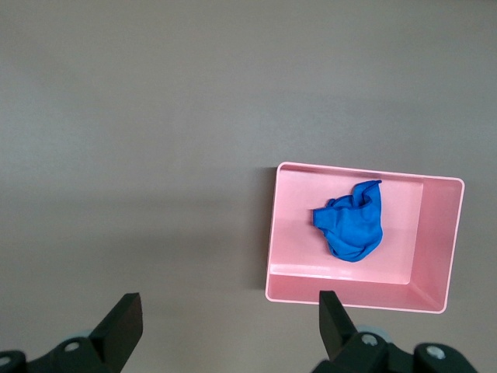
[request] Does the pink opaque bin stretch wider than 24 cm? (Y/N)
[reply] Y.
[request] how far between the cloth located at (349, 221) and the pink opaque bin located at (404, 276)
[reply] Approximately 19.3 cm.
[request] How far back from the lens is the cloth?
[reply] Approximately 56.4 cm.
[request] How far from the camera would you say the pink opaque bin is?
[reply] Approximately 62.6 cm.
